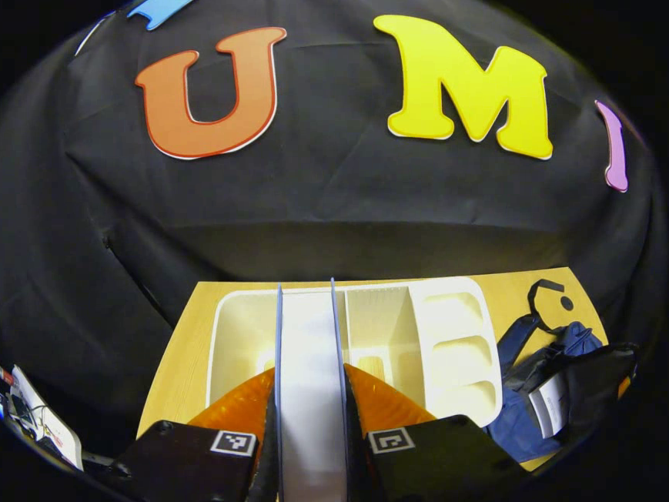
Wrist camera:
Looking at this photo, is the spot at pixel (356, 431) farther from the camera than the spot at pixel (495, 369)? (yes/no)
no
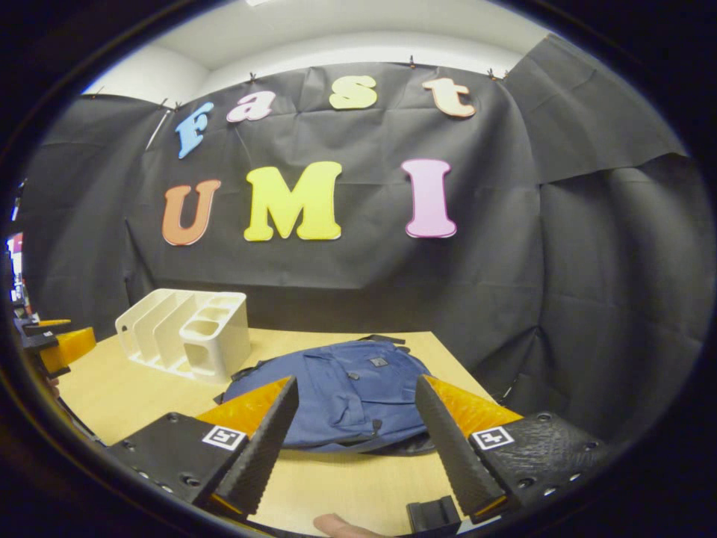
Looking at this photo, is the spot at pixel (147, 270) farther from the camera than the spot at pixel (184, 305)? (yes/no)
yes
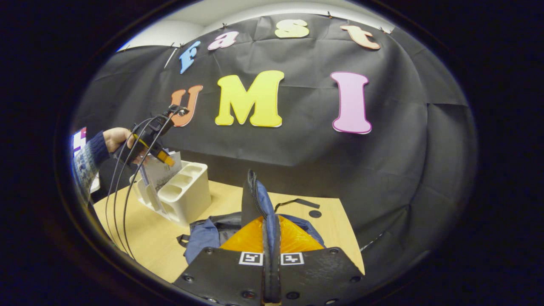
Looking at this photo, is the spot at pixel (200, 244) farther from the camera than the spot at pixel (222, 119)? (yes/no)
no
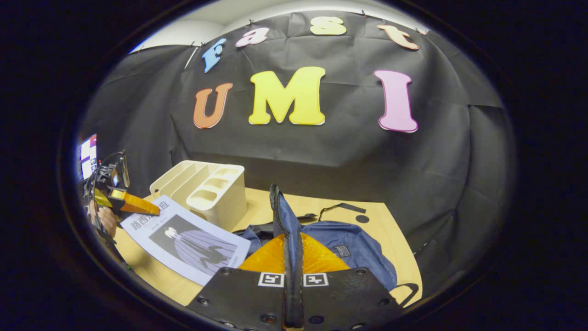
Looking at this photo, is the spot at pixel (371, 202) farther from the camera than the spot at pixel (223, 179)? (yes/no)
yes
